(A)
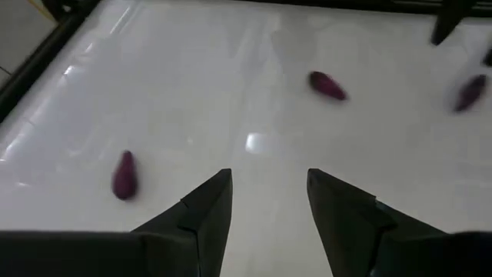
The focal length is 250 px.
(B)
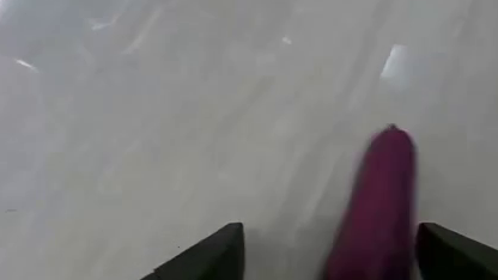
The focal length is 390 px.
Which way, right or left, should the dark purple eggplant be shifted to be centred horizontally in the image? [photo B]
left
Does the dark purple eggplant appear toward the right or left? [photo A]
left
